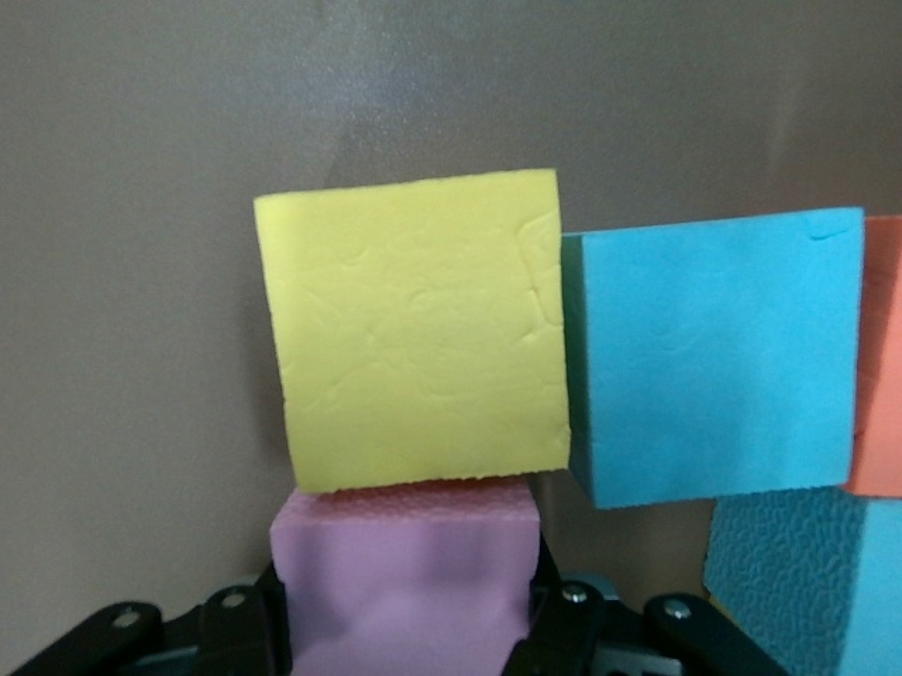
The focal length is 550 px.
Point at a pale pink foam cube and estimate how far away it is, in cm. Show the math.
Location: (406, 572)
Endpoints: (286, 590), (532, 575)
Span in pixels = √((532 - 286)² + (590 - 575)²) = 246 px
Actual span ≈ 5.3 cm
Distance from the camera = focal length · actual span / span in pixels = 550 · 5.3 / 246 = 11.8 cm
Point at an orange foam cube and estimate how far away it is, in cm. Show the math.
Location: (881, 366)
Endpoints: (872, 217), (872, 496)
Span in pixels = 496 - 217 = 279 px
Actual span ≈ 6.1 cm
Distance from the camera = focal length · actual span / span in pixels = 550 · 6.1 / 279 = 12.0 cm
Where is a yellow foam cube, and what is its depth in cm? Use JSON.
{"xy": [416, 331], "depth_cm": 10.6}
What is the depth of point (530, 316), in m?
0.107
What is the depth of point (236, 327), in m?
0.168
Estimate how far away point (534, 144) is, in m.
0.163
